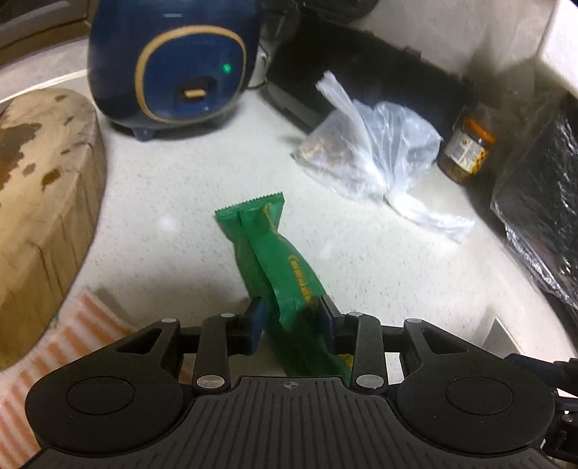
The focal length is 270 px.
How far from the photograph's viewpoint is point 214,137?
12.15 inches

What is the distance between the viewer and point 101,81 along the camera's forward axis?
0.20m

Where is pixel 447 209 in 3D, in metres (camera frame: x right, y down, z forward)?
(0.234, -0.043, 0.348)

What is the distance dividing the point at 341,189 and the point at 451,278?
0.16 metres

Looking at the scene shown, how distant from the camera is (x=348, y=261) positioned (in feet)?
0.76

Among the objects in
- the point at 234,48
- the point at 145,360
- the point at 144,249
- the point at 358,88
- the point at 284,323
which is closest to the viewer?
the point at 145,360

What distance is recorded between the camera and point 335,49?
0.26 metres

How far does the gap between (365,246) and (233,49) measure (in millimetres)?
237

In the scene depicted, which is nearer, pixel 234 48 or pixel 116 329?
pixel 116 329

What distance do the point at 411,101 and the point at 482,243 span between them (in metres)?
0.23

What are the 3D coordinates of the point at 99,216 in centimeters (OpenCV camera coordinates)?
(-16.7, -1.9, 19.2)

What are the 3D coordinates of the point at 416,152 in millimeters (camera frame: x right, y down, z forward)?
(137, -93, 258)

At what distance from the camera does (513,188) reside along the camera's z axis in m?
0.29

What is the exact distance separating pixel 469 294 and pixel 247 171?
11.09 inches

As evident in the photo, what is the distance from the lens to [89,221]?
0.546 feet

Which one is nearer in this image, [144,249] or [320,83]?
[144,249]

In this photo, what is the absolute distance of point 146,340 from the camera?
0.256 ft

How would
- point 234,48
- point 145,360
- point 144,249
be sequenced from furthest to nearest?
point 234,48 > point 144,249 > point 145,360

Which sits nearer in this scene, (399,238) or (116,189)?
(116,189)

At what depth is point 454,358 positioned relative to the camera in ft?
0.21

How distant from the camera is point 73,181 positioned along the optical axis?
142 millimetres

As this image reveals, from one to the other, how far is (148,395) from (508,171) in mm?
468

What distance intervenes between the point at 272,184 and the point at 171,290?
15.2 centimetres
